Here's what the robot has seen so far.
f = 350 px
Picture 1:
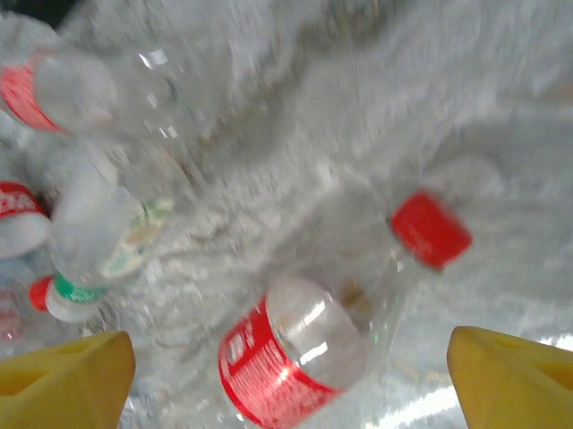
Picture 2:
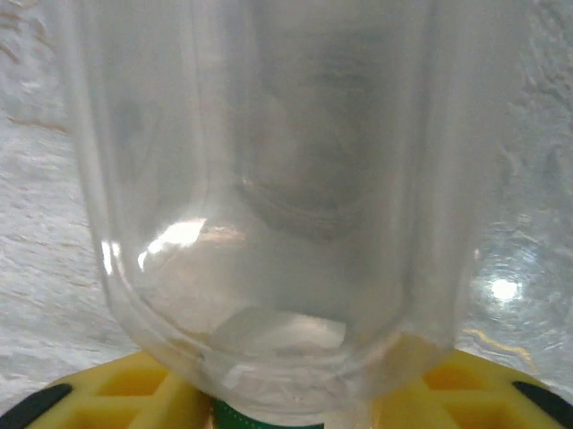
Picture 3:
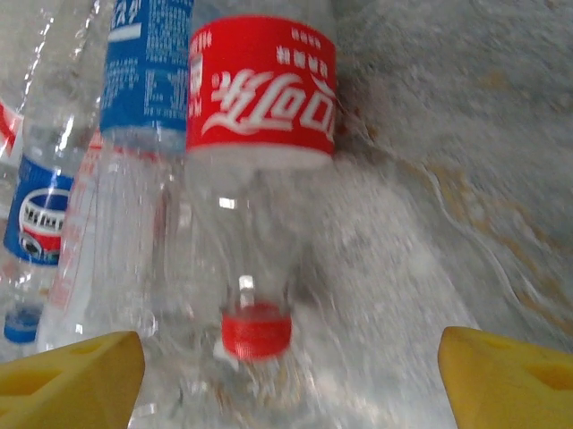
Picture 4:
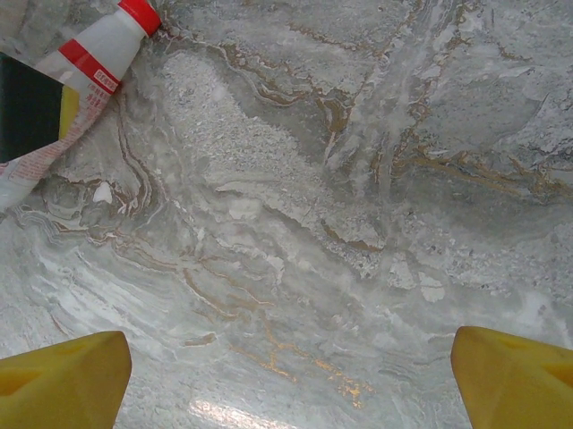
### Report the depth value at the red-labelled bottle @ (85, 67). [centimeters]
26.0cm

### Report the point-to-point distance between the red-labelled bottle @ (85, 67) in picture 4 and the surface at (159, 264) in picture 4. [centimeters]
15.9cm

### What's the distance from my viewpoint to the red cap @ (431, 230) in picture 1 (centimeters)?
13.7cm

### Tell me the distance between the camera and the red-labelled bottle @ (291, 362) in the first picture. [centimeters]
14.8cm

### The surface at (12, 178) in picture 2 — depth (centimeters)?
11.8cm

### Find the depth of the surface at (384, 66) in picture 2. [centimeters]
8.2cm

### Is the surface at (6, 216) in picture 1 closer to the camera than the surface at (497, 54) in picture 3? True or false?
False

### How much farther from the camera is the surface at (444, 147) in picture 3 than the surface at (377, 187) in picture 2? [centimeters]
4.4cm

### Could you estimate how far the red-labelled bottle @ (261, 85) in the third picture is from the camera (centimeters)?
12.2cm

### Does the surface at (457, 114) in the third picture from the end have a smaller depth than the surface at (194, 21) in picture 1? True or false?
True

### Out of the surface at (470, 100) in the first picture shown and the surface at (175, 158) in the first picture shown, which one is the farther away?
The surface at (175, 158) in the first picture shown

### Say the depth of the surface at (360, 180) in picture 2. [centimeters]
9.4cm

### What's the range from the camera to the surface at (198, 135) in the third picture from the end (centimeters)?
9.8cm

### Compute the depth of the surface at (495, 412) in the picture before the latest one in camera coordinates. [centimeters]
7.0cm

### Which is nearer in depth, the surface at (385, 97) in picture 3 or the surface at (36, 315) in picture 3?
The surface at (385, 97) in picture 3

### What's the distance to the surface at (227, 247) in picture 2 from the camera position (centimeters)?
10.8cm

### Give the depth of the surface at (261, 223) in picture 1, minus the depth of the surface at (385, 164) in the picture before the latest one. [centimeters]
7.1cm

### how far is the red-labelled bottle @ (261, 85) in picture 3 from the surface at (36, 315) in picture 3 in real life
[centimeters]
31.0cm

